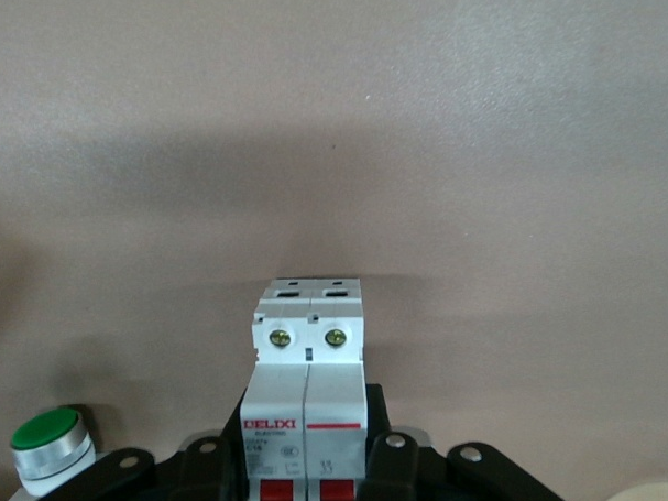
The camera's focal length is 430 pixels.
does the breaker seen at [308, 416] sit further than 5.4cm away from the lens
yes

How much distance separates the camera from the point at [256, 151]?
16.4cm

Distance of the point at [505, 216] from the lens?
16.6cm

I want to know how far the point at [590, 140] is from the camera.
15.6cm

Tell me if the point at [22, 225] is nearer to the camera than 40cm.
yes

